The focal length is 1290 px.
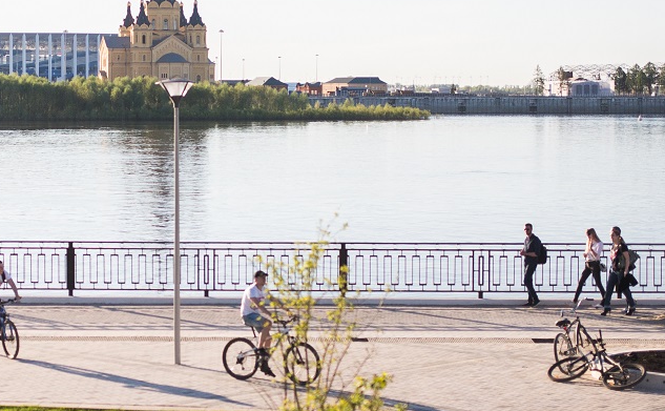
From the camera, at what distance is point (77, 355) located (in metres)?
18.0

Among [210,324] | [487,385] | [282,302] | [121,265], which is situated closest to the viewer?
[282,302]

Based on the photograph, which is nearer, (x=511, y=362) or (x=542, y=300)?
(x=511, y=362)

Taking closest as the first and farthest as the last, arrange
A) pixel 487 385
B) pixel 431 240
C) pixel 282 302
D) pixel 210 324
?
pixel 282 302 → pixel 487 385 → pixel 210 324 → pixel 431 240

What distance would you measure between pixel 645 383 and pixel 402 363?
10.9 ft

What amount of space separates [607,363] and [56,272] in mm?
24645

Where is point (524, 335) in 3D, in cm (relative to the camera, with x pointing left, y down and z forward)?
(-288, 196, 1918)

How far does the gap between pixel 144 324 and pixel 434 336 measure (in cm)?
486

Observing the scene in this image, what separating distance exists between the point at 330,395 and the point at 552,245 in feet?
38.4

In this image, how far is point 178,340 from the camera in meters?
17.2

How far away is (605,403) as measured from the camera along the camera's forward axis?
14.5 metres

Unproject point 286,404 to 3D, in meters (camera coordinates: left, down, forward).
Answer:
(0.27, 1.18, 7.70)

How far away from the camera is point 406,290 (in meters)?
25.6

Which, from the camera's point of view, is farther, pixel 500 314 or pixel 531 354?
pixel 500 314

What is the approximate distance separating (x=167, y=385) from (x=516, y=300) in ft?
30.3

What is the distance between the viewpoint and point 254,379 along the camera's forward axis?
15930 millimetres

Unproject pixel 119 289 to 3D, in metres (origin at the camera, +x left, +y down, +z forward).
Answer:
(4.28, 1.70, 26.26)

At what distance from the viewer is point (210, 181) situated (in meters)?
74.5

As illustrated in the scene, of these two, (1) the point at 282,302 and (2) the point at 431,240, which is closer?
(1) the point at 282,302

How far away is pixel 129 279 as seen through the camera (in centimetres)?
3590

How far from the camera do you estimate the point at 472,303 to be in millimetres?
22799

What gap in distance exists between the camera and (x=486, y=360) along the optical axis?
1725 centimetres

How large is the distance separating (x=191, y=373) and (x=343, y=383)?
2.29 meters
